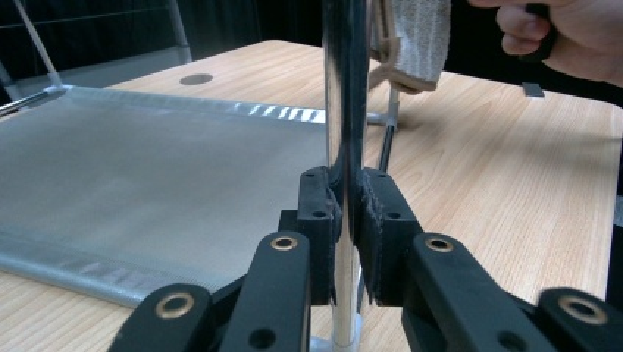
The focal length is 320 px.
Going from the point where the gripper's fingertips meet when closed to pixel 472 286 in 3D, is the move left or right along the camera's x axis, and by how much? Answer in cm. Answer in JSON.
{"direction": "right", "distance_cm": 1.9}

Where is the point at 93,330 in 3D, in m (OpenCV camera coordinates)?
(-0.119, 0.084, 0.172)

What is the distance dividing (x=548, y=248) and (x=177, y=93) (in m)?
0.457

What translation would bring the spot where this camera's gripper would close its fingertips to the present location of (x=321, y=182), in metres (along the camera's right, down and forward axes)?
(-0.007, 0.000, -0.014)

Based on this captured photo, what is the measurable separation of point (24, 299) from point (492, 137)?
40.3 centimetres

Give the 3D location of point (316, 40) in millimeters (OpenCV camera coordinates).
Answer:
(20, -629, 1466)

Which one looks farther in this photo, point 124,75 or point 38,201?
point 124,75

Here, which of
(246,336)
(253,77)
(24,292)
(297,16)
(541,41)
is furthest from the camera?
(297,16)

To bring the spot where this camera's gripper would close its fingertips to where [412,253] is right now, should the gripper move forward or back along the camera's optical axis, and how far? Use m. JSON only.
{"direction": "back", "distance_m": 0.040}

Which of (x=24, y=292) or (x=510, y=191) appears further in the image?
(x=510, y=191)

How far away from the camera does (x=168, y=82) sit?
485mm

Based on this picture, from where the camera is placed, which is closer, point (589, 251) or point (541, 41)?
point (589, 251)

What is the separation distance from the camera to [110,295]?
0.618 ft

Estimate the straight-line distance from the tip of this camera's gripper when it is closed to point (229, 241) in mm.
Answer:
138

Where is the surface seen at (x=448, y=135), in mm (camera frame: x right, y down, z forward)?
(144, -43, 335)

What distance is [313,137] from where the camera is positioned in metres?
0.340

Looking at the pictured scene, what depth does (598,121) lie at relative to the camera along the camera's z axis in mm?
354

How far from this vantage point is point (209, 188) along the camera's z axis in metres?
0.272

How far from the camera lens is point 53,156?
0.319 m

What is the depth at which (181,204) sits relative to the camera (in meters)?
0.255

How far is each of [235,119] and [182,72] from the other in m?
0.215

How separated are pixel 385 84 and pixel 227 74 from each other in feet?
0.825

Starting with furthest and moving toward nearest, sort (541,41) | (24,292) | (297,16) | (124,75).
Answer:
(124,75) → (297,16) → (541,41) → (24,292)

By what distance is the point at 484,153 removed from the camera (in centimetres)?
30.7

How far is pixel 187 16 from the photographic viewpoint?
191.3cm

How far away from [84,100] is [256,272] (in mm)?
496

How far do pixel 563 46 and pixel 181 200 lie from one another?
33.4cm
